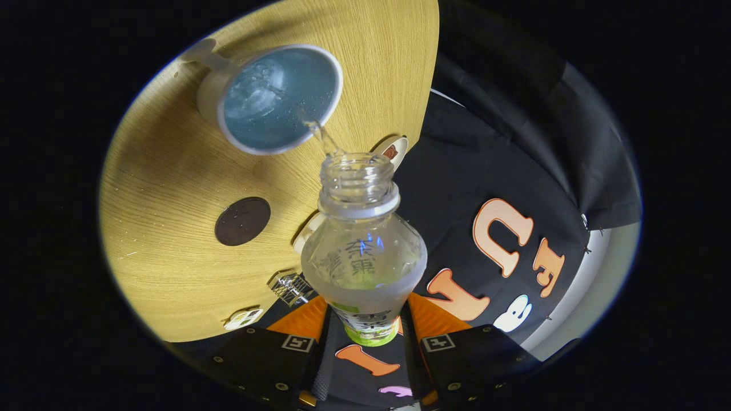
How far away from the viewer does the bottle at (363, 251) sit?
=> 7.6 cm
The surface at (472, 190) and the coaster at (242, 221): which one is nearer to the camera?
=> the coaster at (242, 221)
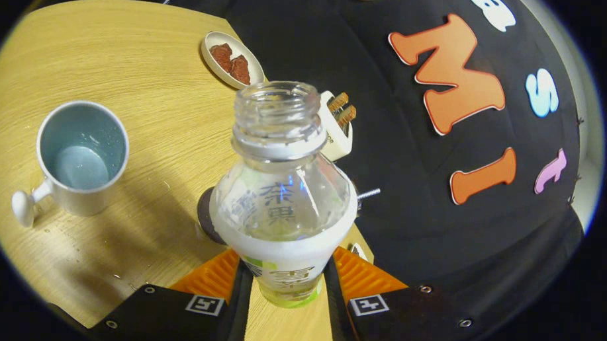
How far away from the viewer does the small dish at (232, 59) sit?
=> 50.4 cm
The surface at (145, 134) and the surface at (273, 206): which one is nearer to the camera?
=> the surface at (273, 206)
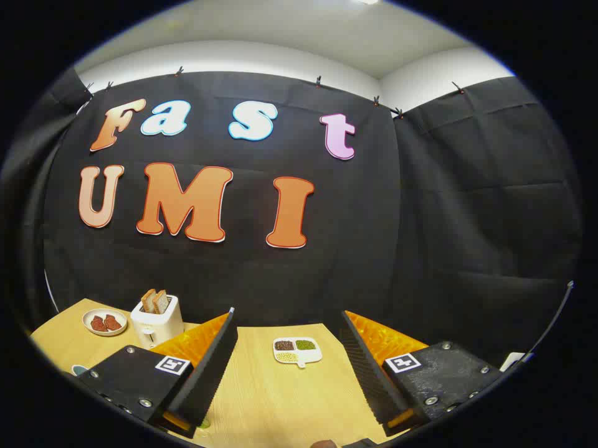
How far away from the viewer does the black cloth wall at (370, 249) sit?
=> 87.6 cm
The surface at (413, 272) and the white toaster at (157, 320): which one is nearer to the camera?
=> the white toaster at (157, 320)
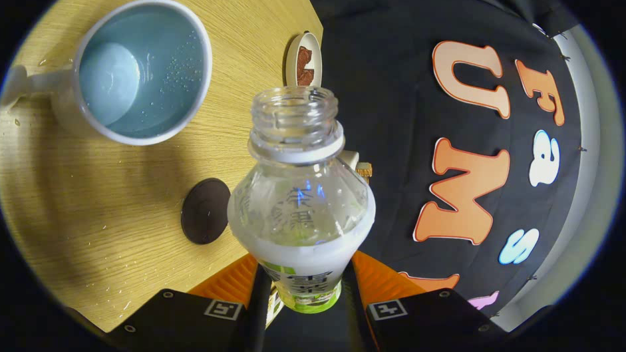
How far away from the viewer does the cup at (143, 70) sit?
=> 11.1 cm
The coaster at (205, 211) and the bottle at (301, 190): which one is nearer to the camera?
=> the bottle
